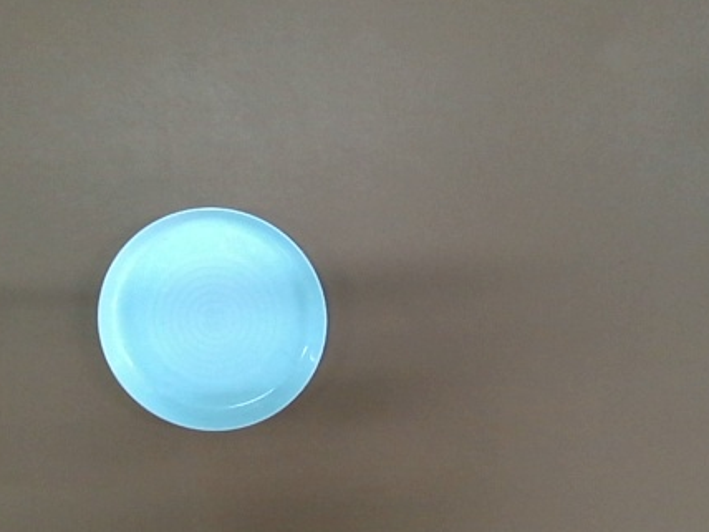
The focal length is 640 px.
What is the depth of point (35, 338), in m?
0.537
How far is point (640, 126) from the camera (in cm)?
52.3
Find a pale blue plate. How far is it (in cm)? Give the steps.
Location: (212, 319)
Edge pixels: (132, 238), (292, 399)
Span in pixels = √((292 - 132)² + (399 - 238)²) = 227 px
Actual span ≈ 18.5 cm
Distance = focal length · actual span / span in pixels = 640 · 18.5 / 227 = 52.2 cm
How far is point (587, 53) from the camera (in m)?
0.505
